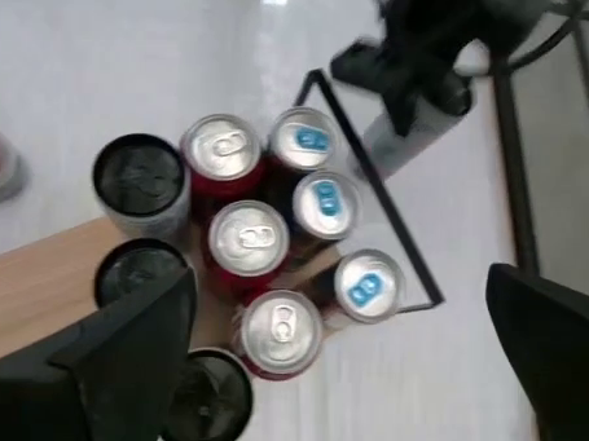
### The surface at [545, 210] — depth?
1. 164.6 cm
2. 497.4 cm
3. 286.2 cm
4. 864.7 cm
1

### Depth estimate for the surface at [171, 98], please.
1. 16.7 cm
2. 85.5 cm
3. 28.8 cm
4. 49.6 cm
4

### From where the camera stands, is the surface at [108, 113] or the surface at [158, 420] closer?
1. the surface at [158, 420]
2. the surface at [108, 113]
1

### What depth does the camera see the surface at [77, 67] at?
1. 48.1 cm
2. 77.5 cm
1

### Estimate the true distance between the surface at [405, 203] and the surface at [171, 98].
1. 30.7 cm
2. 20.4 cm
3. 13.6 cm
1

### Can you tell how far the surface at [159, 79] is from the camera?
1. 50.0 cm
2. 14.7 cm
3. 27.2 cm
4. 92.1 cm
1

